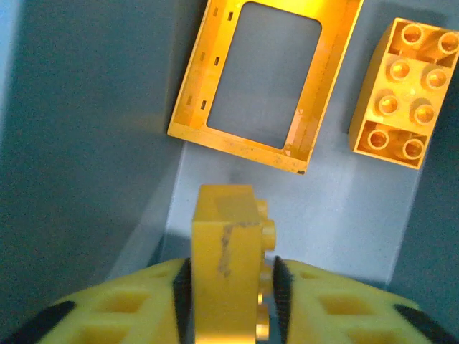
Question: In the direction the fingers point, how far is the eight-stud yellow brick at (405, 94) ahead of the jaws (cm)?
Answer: I'd say 6 centimeters.

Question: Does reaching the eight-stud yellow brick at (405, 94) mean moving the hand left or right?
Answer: The answer is right.

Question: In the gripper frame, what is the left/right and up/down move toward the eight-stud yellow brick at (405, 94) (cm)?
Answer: It's 8 centimeters to the right and 5 centimeters up.

